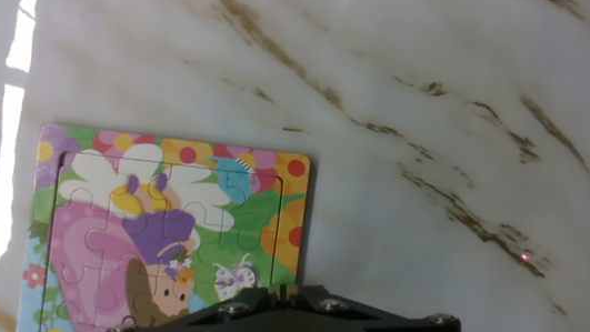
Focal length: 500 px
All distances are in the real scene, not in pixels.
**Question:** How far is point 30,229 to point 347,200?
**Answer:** 6.8 in

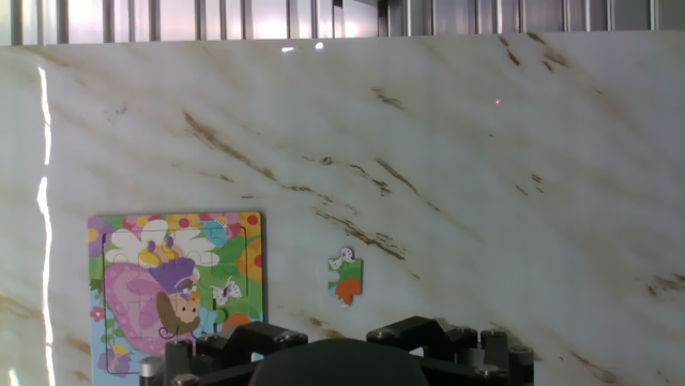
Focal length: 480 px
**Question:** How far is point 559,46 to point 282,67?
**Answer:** 9.6 in

